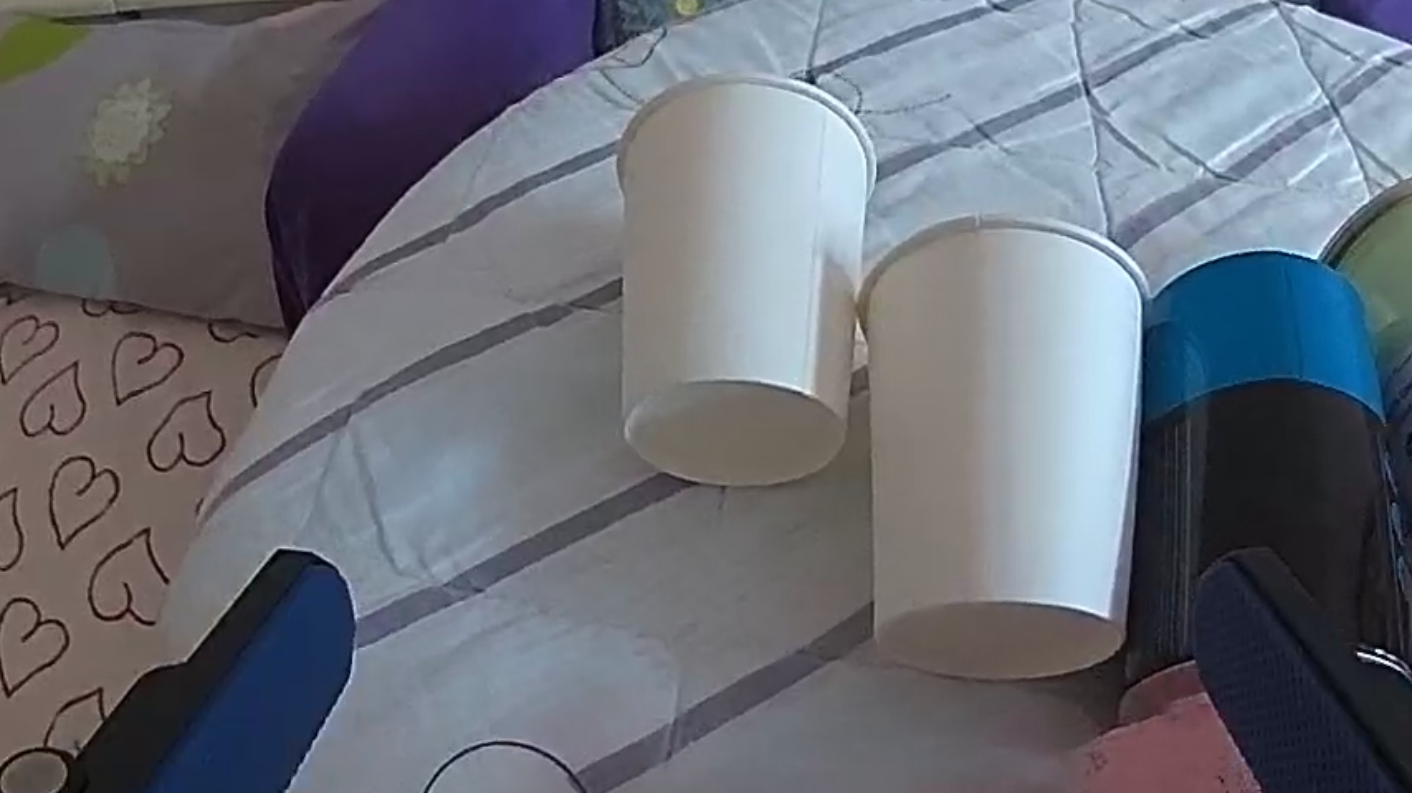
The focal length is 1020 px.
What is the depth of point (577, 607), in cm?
22.7
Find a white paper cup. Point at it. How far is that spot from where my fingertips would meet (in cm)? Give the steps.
Where the fingertips would meet: pixel (762, 529), depth ~ 13.1 cm
White paper cup: pixel (748, 180), depth ~ 24.6 cm
Ahead = object depth - fingertip depth = 24.6 - 13.1 = 11.5 cm
Right of the fingertips ~ -0.4 cm
Down from the fingertips ~ -5.5 cm
Distance = sqrt(ahead**2 + right**2 + down**2) = sqrt(11.5**2 + (-0.4)**2 + (-5.5)**2) = 12.8 cm
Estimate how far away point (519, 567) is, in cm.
23.5
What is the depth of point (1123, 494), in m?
0.197
